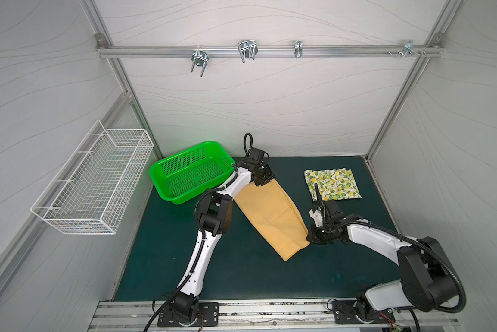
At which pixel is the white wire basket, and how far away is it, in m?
(107, 169), 0.756 m
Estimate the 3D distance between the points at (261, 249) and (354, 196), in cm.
51.6
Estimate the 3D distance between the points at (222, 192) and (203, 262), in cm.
21.9
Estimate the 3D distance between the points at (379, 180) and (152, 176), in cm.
117.7
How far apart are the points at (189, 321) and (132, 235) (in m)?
0.510
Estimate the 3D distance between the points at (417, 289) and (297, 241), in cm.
47.8
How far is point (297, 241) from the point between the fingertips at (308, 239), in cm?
4.9
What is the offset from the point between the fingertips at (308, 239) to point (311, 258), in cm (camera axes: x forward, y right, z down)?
-2.5, 0.9, 7.1
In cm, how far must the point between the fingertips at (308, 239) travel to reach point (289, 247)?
8.8
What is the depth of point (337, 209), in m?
0.741
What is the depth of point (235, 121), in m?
1.100
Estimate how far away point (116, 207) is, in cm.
60.8
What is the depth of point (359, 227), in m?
0.617
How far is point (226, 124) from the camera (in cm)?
109.6
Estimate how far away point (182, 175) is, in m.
1.147
